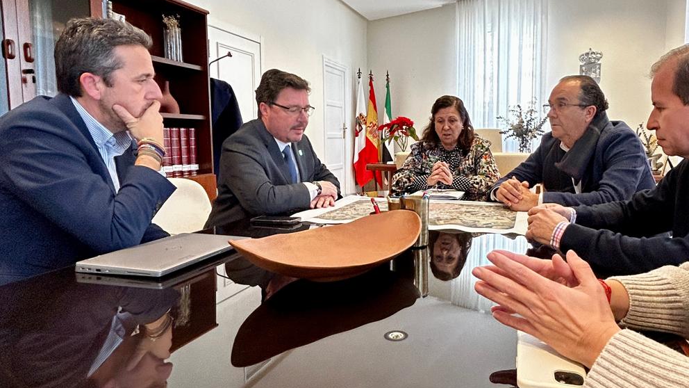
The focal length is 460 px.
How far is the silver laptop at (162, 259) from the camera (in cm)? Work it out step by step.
Opposite edges: (79, 274), (224, 236)
Real size across the view ≈ 29.1 cm
Size in pixels = √((224 - 79)² + (274 - 236)²) = 150 px
Distance = focal length × real size / size in pixels = 460 × 29.1 / 150 = 89.2 cm
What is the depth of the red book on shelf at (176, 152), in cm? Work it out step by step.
Opposite edges: (172, 127), (175, 176)
Real size across the view ≈ 31.9 cm
Size in pixels = √((175 - 172)² + (176 - 127)²) = 49 px
Distance = focal length × real size / size in pixels = 460 × 31.9 / 49 = 299.5 cm
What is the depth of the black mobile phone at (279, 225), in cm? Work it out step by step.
Opposite edges: (250, 226), (310, 223)
Real size across the view ≈ 18.3 cm
Size in pixels = √((310 - 250)² + (226 - 223)²) = 60 px
Distance = focal length × real size / size in pixels = 460 × 18.3 / 60 = 140.3 cm
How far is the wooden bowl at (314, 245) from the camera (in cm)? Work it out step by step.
Opposite edges: (237, 252), (421, 221)
Real size across the view ≈ 34.7 cm
Size in pixels = √((421 - 237)² + (252 - 221)²) = 187 px
Distance = focal length × real size / size in pixels = 460 × 34.7 / 187 = 85.4 cm
